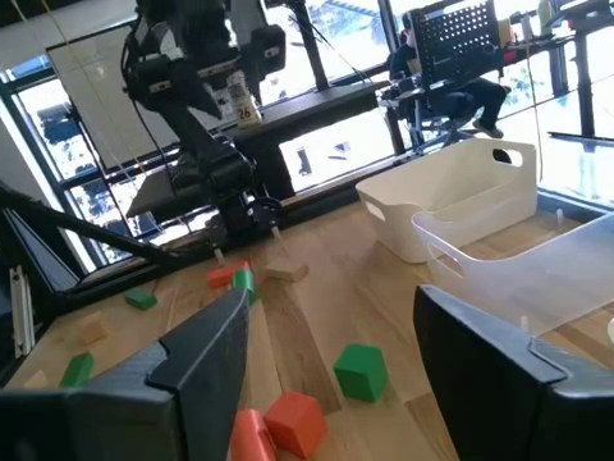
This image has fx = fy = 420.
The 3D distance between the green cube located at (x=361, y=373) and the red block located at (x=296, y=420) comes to 6 cm.
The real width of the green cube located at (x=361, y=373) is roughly 4 cm.
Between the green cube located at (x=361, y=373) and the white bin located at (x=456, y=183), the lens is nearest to the green cube.
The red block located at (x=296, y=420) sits 29 cm from the camera.
